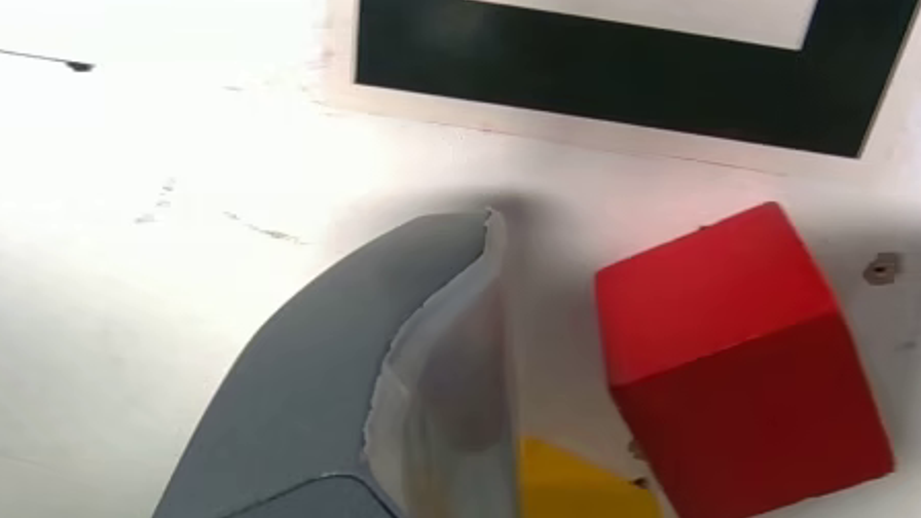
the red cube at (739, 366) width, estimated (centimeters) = 3.9
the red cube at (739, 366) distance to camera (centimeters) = 13.0
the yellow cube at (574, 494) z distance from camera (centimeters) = 19.4
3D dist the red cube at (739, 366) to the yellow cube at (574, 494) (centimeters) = 7.6
